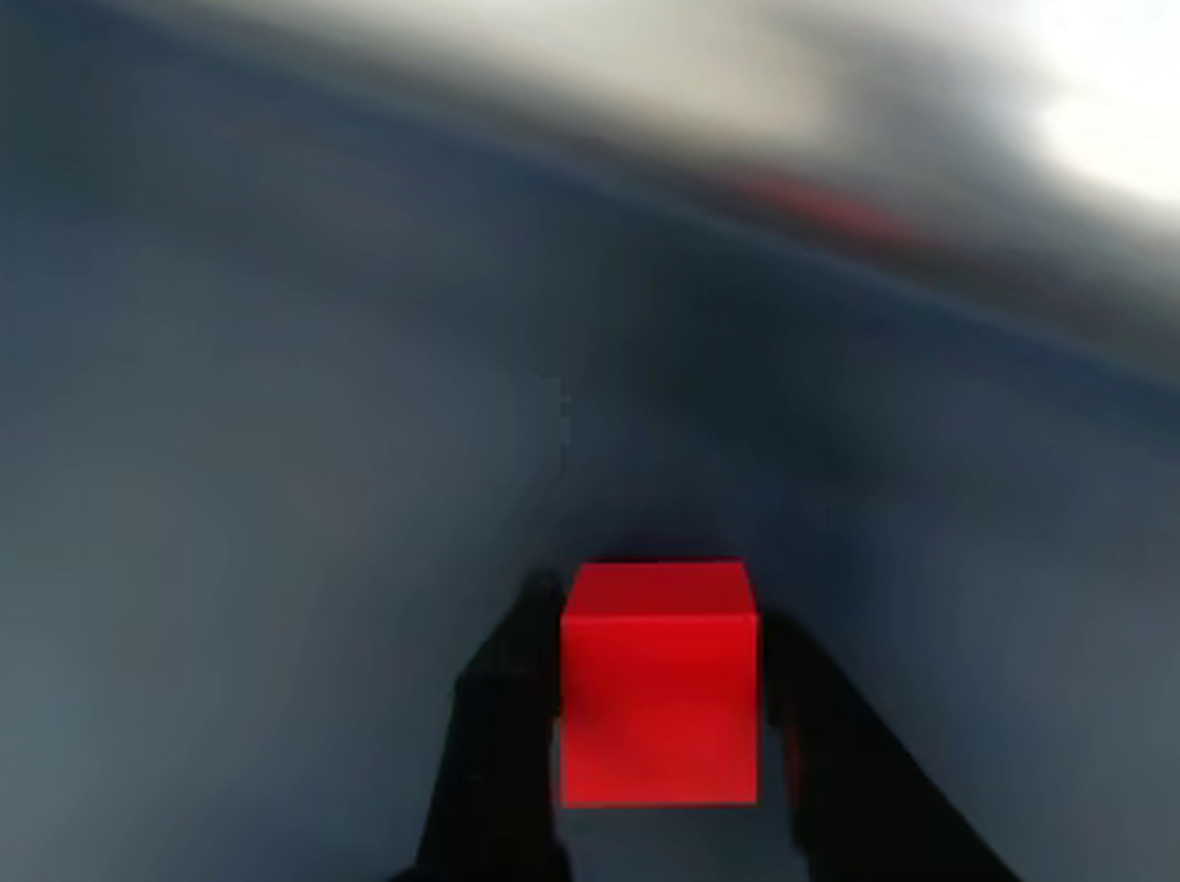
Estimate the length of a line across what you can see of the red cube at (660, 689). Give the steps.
Actual span ≈ 3.7 cm
Endpoints: (660, 561), (660, 806)
Span in pixels = 806 − 561 = 245 px
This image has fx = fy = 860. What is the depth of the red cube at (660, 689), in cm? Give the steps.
Depth = focal length × actual span ÷ span in pixels = 860 × 3.7 ÷ 245 = 13.0 cm
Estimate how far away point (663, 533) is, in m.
0.146
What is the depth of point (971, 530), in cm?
14.0
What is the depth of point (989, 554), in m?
0.140
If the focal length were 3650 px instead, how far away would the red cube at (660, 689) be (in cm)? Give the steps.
Depth = focal length × actual span ÷ span in pixels = 3650 × 3.7 ÷ 245 = 55.1 cm
